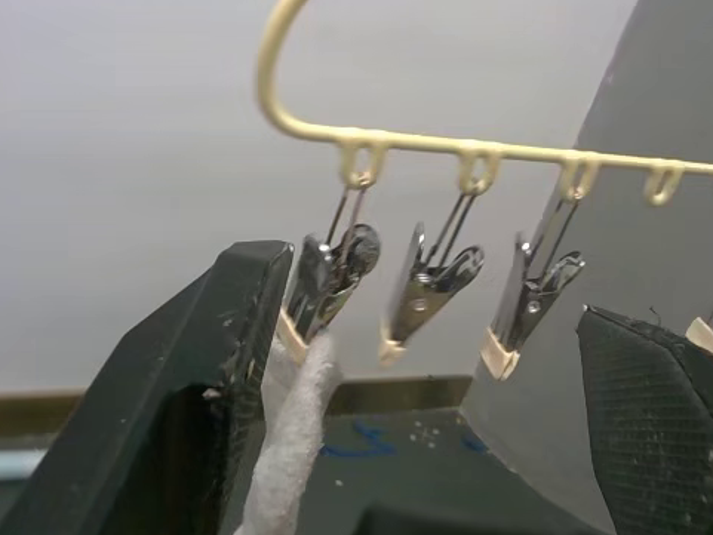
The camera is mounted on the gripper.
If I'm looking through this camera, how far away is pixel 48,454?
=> 0.066 m.
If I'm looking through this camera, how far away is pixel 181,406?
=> 0.067 m.
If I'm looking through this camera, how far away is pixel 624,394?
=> 0.085 m.
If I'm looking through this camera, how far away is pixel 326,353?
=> 0.147 m.
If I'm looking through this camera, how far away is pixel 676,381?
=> 0.075 m.
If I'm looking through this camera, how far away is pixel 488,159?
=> 0.190 m.
